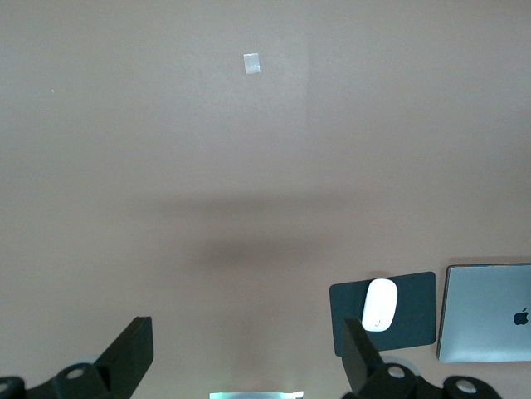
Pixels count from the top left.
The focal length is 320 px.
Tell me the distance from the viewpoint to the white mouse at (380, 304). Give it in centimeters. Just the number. 61.1
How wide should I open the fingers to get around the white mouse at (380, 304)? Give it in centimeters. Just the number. 6.1
